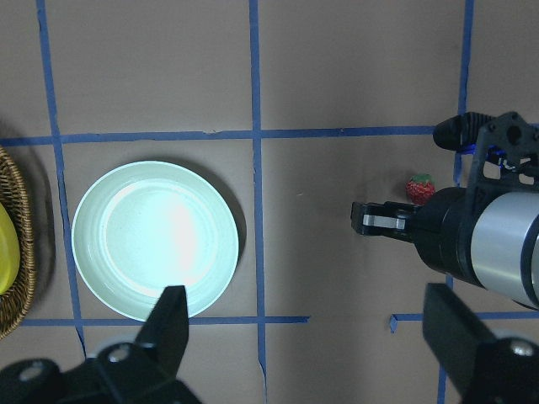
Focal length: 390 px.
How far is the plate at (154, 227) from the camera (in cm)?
45.8
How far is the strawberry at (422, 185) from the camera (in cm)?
41.6
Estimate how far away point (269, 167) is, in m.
0.468
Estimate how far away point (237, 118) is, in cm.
45.7
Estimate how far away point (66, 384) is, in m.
0.097
